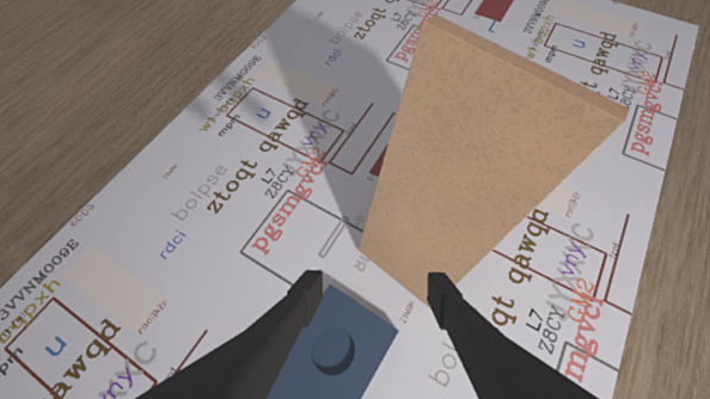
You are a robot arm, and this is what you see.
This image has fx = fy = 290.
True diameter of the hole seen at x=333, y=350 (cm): 4.3
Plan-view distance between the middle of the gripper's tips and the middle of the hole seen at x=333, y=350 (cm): 5.7
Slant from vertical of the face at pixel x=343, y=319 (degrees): 90
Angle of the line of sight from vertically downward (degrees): 25
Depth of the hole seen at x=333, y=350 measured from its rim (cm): 0.7
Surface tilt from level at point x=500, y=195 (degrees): 72
